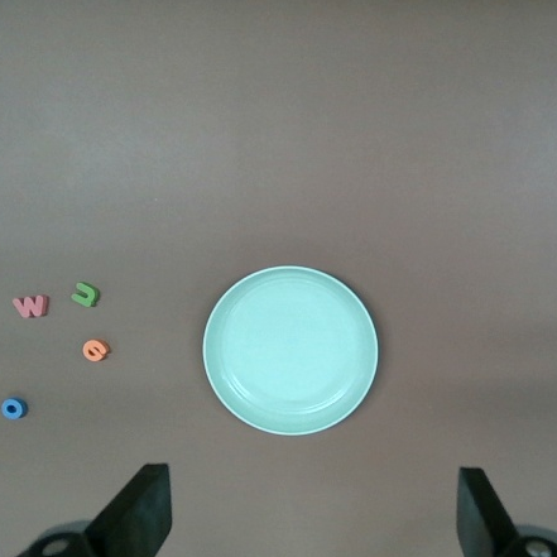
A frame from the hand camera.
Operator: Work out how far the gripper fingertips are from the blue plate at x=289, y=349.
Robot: 41.5 cm.
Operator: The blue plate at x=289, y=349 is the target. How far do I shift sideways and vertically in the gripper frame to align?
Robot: 5.6 cm left, 4.5 cm down.
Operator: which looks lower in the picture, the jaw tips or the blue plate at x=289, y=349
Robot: The jaw tips.
